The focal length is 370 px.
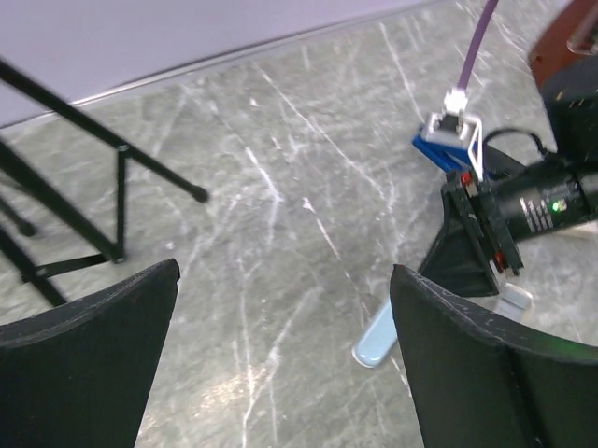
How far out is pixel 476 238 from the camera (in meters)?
0.295

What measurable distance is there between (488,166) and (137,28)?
513mm

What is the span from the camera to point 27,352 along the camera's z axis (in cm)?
6.7

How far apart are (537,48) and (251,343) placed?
2.054 ft

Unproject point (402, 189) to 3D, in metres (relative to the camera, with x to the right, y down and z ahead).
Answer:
(0.137, -0.049, 0.481)

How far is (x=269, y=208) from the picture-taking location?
18.42 inches

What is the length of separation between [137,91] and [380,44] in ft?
1.328

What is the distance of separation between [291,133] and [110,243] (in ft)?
0.910

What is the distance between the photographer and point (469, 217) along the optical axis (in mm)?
290

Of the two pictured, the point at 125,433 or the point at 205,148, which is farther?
the point at 205,148

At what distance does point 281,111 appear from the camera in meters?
0.545

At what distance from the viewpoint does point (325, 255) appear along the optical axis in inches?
17.25

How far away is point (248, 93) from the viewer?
56.1cm

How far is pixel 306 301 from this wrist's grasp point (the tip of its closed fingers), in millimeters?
272

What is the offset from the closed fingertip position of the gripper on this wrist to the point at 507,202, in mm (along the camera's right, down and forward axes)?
(175, -37, 143)

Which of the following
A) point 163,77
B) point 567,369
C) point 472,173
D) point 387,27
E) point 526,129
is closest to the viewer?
point 567,369

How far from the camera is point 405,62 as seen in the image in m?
0.595

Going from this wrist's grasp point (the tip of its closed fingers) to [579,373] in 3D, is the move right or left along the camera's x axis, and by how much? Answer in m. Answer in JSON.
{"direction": "right", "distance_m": 0.044}

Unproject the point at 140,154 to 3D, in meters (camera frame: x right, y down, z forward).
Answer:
(-0.149, -0.068, 0.345)

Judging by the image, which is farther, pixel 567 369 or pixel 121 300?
pixel 121 300

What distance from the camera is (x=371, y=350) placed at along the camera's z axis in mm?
352

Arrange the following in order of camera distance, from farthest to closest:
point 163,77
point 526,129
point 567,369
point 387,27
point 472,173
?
point 387,27 → point 163,77 → point 526,129 → point 472,173 → point 567,369

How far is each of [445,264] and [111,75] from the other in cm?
55.3

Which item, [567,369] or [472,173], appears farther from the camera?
[472,173]

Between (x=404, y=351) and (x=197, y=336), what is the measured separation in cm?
31.3

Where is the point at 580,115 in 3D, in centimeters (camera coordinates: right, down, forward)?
(18.6, -7.3, 23.8)

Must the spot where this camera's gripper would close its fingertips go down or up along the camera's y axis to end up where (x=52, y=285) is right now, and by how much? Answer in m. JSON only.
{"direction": "down", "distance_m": 0.028}
